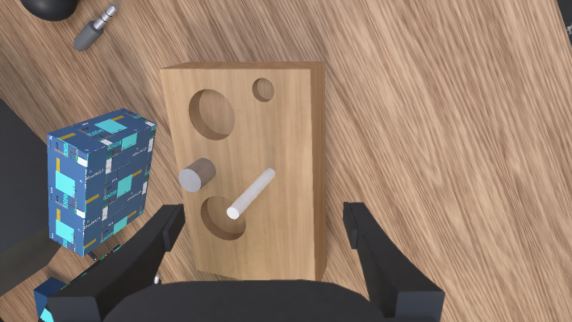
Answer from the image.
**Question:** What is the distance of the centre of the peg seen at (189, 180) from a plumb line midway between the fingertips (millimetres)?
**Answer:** 102mm.

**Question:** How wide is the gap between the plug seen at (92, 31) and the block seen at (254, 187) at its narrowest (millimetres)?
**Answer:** 73mm.

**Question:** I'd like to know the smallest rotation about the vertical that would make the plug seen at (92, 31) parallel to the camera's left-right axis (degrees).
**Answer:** 34 deg.

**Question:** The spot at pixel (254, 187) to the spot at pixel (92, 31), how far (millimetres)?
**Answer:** 209mm.

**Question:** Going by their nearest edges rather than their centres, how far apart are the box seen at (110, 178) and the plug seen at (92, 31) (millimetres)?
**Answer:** 59mm.

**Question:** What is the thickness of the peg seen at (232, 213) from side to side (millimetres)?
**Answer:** 8mm.

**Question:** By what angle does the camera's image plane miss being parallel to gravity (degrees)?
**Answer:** 60 deg.

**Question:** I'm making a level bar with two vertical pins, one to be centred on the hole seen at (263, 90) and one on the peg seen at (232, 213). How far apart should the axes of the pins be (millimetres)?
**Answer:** 63mm.

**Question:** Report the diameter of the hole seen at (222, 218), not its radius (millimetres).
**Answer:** 44mm.

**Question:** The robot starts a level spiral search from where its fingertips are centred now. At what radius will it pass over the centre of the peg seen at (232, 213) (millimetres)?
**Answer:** 48mm.

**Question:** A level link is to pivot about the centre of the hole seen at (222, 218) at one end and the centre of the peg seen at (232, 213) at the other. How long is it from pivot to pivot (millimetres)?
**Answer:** 68mm.

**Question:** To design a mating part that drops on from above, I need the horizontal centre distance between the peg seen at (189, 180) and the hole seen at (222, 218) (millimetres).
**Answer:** 47mm.

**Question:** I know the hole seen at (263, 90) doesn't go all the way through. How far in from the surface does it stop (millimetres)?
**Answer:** 9mm.

